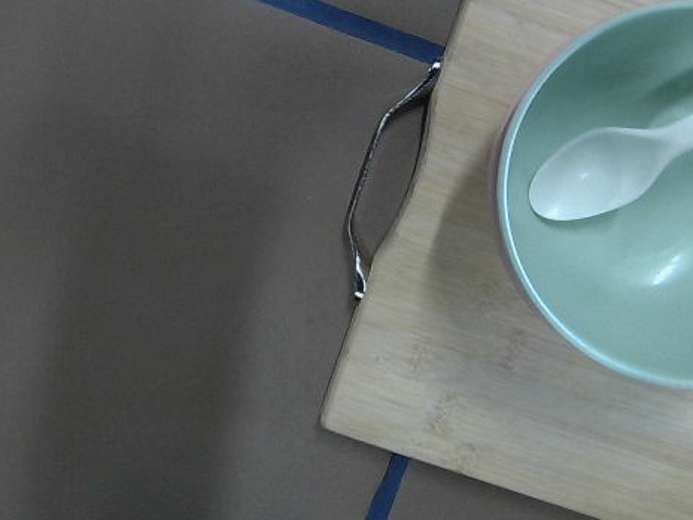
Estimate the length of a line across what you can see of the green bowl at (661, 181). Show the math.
Real size: about 13.2 cm
Opposite edges: (661, 5), (661, 383)
Apparent size = 383 - 5 = 378 px
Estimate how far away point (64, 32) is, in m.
0.31
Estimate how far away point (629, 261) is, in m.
0.29
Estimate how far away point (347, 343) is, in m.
0.31
